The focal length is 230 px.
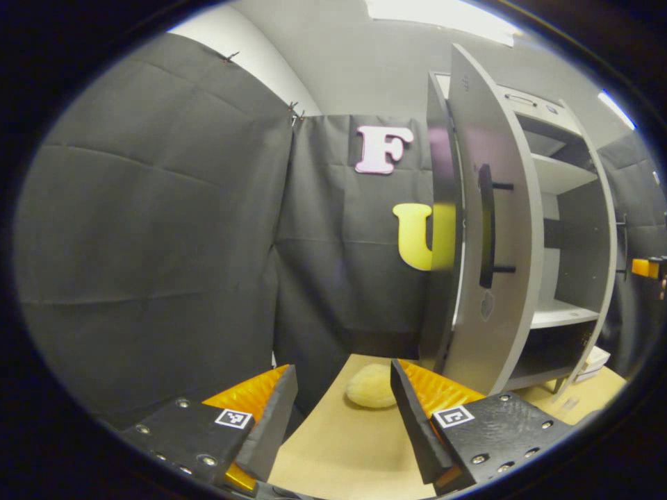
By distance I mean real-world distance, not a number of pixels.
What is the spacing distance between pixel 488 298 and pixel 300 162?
1.086m

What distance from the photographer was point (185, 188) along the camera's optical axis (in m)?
0.558

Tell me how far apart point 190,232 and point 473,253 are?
743mm

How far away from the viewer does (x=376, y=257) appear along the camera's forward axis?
0.911 m

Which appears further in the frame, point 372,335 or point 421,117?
point 421,117

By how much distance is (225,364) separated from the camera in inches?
25.72

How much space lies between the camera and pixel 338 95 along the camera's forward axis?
8.049ft

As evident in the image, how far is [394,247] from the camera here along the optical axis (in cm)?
90.1

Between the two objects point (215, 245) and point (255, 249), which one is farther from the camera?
point (255, 249)

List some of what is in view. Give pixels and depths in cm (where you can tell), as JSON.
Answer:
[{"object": "pale yellow fuzzy round coaster", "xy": [370, 386], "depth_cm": 53.1}, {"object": "grey cabinet", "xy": [574, 207]}, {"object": "light wood counter", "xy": [342, 451]}]

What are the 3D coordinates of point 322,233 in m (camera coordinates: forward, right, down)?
(0.969, -0.050, -0.081)

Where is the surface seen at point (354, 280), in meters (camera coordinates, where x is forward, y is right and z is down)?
(0.919, 0.088, 0.147)

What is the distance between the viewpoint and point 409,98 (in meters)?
2.256

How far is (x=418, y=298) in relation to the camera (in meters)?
0.858

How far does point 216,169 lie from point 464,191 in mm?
772

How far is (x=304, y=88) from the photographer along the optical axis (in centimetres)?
223.8

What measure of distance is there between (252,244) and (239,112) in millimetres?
667

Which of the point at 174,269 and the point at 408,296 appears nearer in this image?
the point at 174,269
